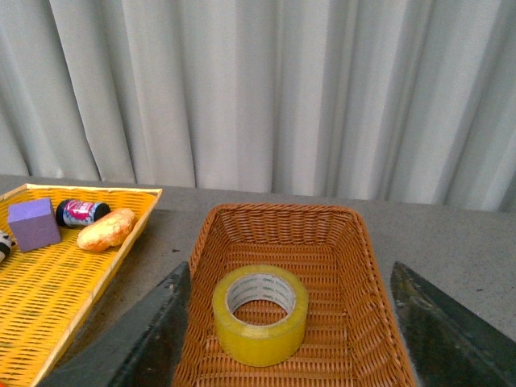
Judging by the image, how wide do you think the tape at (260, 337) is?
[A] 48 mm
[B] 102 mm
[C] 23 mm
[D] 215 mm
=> B
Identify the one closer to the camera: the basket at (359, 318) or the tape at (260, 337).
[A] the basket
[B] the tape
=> B
